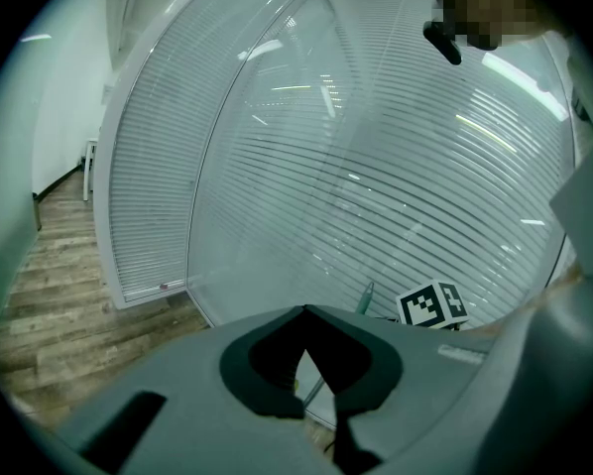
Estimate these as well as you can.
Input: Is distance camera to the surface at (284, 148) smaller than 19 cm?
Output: No
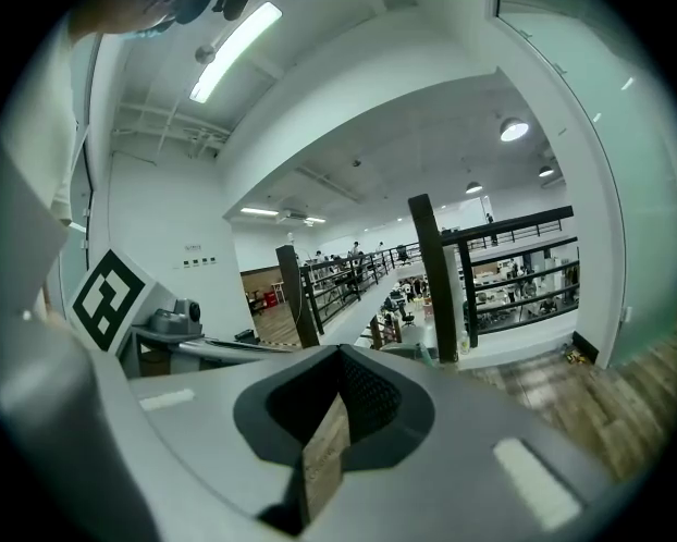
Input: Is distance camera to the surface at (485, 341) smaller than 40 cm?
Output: No
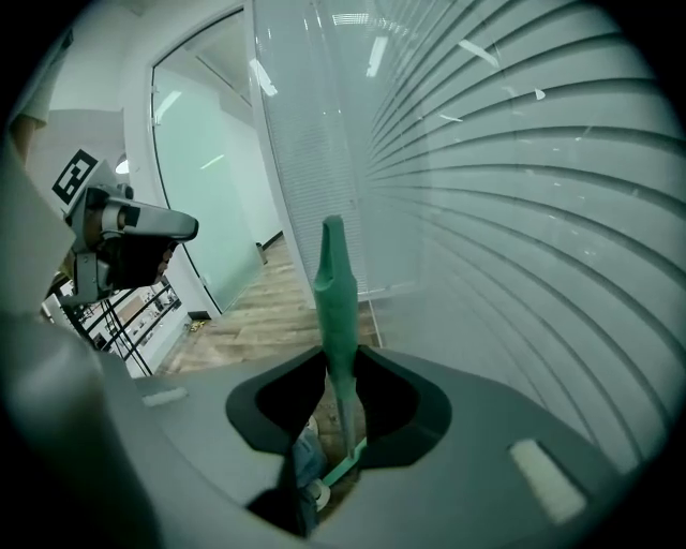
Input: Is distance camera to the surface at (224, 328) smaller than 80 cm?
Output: No
